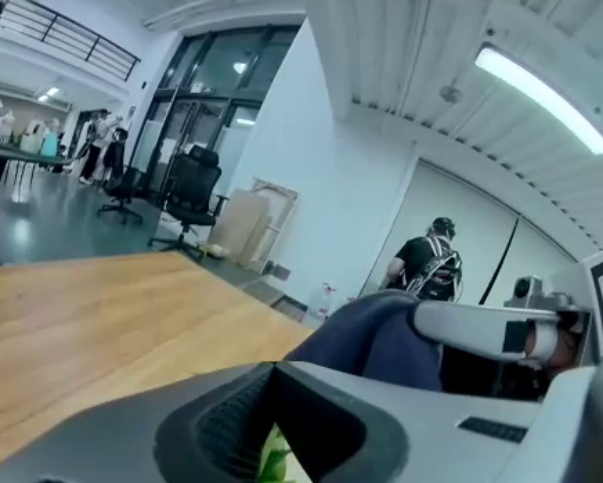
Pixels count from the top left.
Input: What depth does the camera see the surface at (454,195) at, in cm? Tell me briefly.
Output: Along the camera's viewing axis, the surface at (454,195) is 270.9 centimeters out.
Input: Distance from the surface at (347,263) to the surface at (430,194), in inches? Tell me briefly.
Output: Going straight from the surface at (430,194) to the surface at (347,263) covers 60.8 inches.
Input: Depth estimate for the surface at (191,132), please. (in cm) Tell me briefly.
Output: Along the camera's viewing axis, the surface at (191,132) is 386.5 centimeters out.
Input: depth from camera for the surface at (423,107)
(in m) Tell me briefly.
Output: The surface at (423,107) sits 2.153 meters from the camera.
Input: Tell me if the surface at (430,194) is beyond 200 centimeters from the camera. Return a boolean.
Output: true
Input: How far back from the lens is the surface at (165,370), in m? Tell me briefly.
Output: Relative to the camera, the surface at (165,370) sits at a depth of 0.333 meters.
